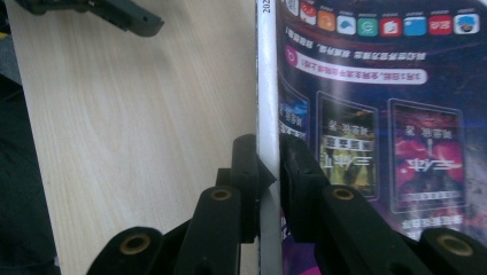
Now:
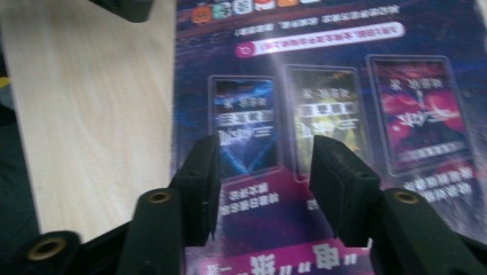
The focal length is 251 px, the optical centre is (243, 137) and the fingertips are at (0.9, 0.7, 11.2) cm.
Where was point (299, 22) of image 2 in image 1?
[334, 50]
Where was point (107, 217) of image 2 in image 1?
[112, 217]
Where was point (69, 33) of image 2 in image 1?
[79, 34]
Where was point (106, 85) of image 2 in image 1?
[115, 90]
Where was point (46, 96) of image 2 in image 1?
[55, 94]
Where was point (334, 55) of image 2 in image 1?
[360, 92]
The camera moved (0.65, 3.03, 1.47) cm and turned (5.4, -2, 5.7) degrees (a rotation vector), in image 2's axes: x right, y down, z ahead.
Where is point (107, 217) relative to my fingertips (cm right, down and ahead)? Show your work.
In image 1: (112, 217)
Lens distortion: small
With the camera's turn undone = (112, 217) rotated by (-5.4, 2, -5.7) degrees = (128, 255)
Shift in y = 255 - 217 = 38 px
Pixels from centre = 255 - 137 = 118 px
Depth = (focal length × move down - pixels from centre × move ahead) / shift = (251 × 3.03 - 118 × 1.47) / 38 = (760.53 - 173.46) / 38 = 587.07 / 38 = 15.4 cm
Right of the camera = (x - centre x) × depth / focal length = (107 - 243) × 15.4 / 251 = -8.3 cm
Down from the camera = (y - centre y) × depth / focal length = (217 - 137) × 15.4 / 251 = 4.9 cm
From the fingertips = (right, down, depth) - fingertips = (-8.3, 4.9, 15.4) - (0.9, 0.7, 11.2) = (-9.2, 4.2, 4.2) cm
Is that point where the fingertips would close? no
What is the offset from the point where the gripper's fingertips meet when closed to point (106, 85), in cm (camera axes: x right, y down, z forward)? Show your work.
In image 1: (115, 90)
Lens distortion: small
With the camera's turn undone = (115, 90) rotated by (-5.4, 2, -5.7) degrees = (124, 127)
Shift in y = 127 - 85 = 42 px
Pixels from centre = 127 - 137 = -10 px
Depth = (focal length × move down - pixels from centre × move ahead) / shift = (251 × 3.03 - (-10) × 1.47) / 42 = (760.53 - (-14.7)) / 42 = 775.23 / 42 = 18.5 cm
Right of the camera = (x - centre x) × depth / focal length = (106 - 243) × 18.5 / 251 = -10.1 cm
Down from the camera = (y - centre y) × depth / focal length = (85 - 137) × 18.5 / 251 = -3.8 cm
From the fingertips = (right, down, depth) - fingertips = (-10.1, -3.8, 18.5) - (0.9, 0.7, 11.2) = (-11.0, -4.5, 7.3) cm
Is that point where the fingertips would close? no
